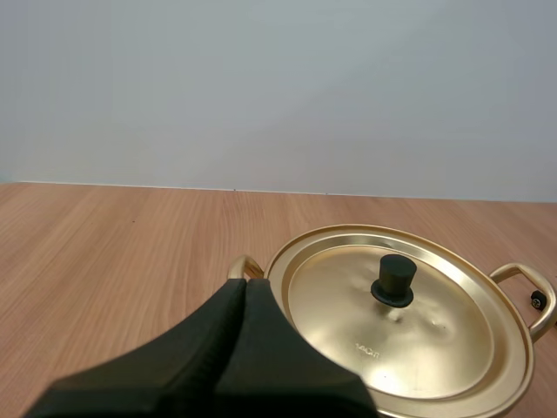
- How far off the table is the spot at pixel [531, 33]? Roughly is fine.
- 24cm
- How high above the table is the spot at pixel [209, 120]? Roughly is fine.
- 10cm
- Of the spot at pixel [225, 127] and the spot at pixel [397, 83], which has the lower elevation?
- the spot at pixel [225, 127]
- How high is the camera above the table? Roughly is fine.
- 23cm
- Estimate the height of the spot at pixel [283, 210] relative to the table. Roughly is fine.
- 0cm
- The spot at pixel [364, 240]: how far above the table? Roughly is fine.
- 7cm
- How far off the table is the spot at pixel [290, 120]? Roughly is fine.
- 11cm
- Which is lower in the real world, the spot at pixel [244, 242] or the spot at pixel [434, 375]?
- the spot at pixel [244, 242]
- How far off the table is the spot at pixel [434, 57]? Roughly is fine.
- 20cm
